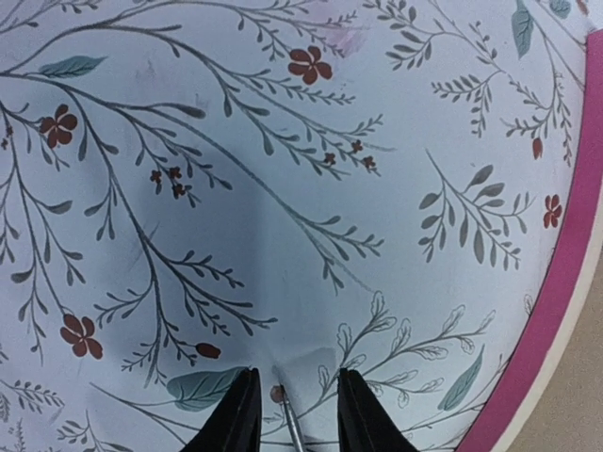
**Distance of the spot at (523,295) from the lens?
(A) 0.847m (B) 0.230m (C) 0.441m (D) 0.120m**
D

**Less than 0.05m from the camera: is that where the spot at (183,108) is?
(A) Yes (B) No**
B

